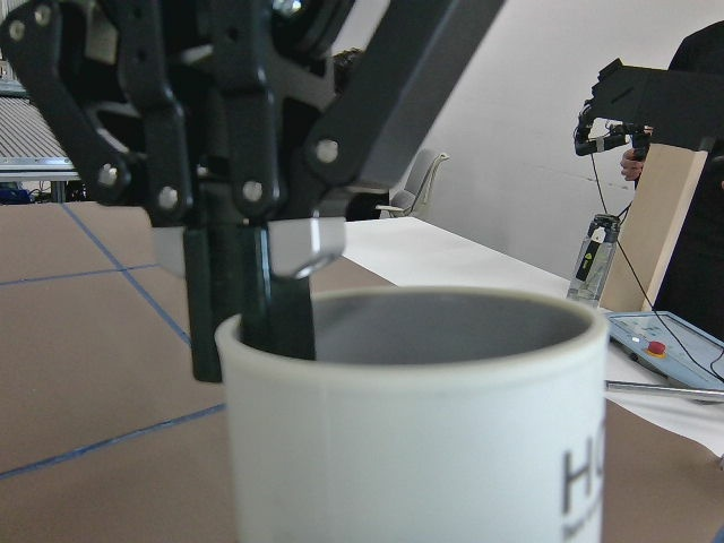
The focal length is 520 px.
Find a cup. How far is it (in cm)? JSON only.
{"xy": [441, 421], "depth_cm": 10.2}
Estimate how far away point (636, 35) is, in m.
2.287
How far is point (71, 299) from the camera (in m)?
0.733
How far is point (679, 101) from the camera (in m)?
1.100
